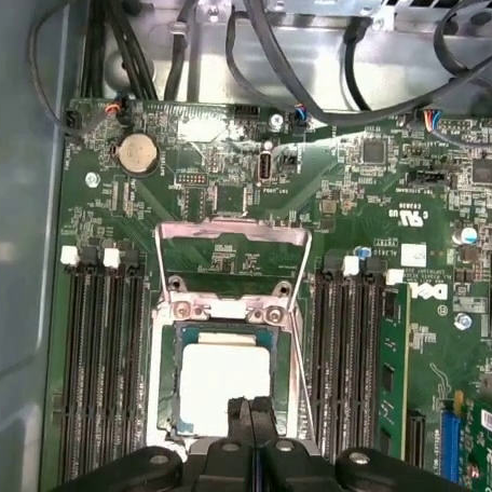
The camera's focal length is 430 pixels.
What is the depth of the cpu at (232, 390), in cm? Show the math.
Physical size ~ 4.3 cm
Edge pixels: (181, 388), (269, 392)
Size in pixels = sqrt((269 - 181)**2 + (392 - 388)**2) = 88 px
Distance = focal length * physical size / size in pixels = 430 * 4.3 / 88 = 21.0 cm
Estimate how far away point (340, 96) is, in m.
0.24
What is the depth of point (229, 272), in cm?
22.0
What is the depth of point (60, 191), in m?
0.22
